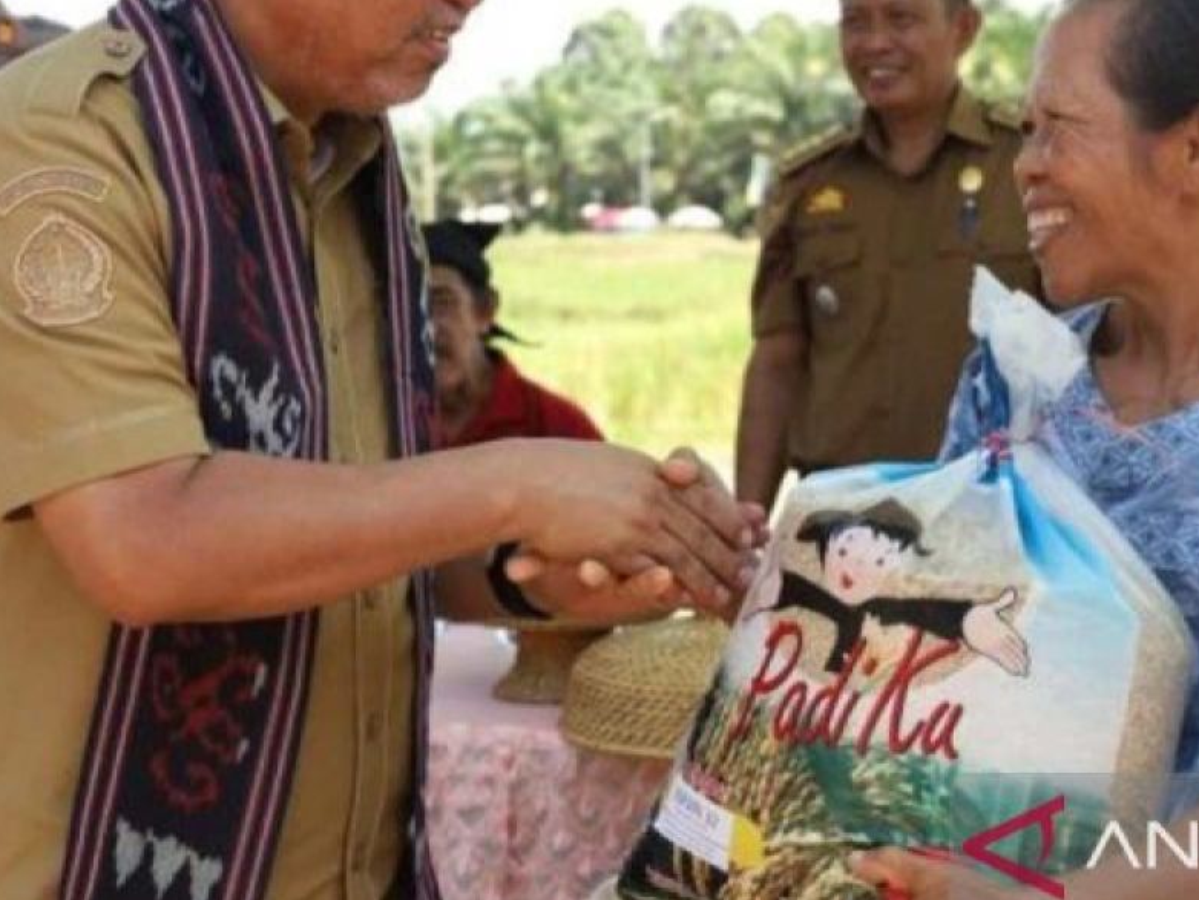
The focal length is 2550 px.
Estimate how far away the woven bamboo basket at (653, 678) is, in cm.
338.7
